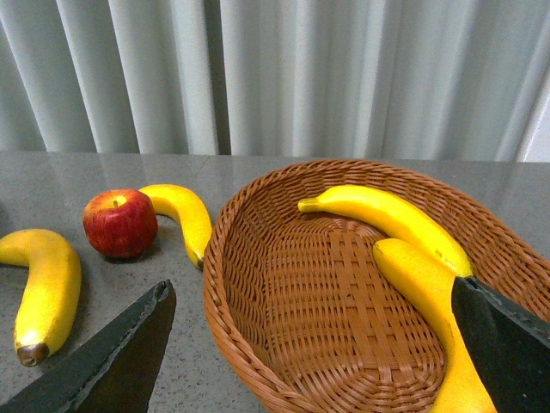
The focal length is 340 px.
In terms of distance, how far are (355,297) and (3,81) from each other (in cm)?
71.4

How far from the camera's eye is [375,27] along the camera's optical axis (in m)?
0.534

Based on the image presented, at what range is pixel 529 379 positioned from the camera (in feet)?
0.240

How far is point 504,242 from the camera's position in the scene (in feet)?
0.963

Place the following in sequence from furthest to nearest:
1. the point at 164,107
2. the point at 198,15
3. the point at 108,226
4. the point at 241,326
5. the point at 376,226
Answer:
the point at 164,107, the point at 198,15, the point at 376,226, the point at 108,226, the point at 241,326

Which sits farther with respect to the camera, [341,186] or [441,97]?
[441,97]

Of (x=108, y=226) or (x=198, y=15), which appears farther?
(x=198, y=15)

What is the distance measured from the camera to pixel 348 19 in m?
0.547

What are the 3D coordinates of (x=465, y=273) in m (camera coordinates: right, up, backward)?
(0.160, -0.053, -0.287)

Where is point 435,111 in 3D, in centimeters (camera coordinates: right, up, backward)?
(28.4, 17.7, -60.6)

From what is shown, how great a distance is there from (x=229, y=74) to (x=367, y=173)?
30.2 cm

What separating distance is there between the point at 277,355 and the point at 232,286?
6.1 cm

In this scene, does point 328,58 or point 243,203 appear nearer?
point 243,203

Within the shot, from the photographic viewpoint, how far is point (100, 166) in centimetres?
58.7

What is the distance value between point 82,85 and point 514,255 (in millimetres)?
662

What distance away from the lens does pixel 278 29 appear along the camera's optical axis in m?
0.560

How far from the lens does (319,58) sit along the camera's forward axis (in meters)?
0.566

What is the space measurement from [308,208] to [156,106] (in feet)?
1.276

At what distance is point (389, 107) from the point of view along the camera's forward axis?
0.620 metres

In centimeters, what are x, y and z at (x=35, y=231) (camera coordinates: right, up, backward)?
(-24.8, -2.1, -35.0)

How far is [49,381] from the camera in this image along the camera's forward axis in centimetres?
6.2

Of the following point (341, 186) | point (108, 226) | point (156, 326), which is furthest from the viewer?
point (341, 186)

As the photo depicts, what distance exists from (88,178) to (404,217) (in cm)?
47.7
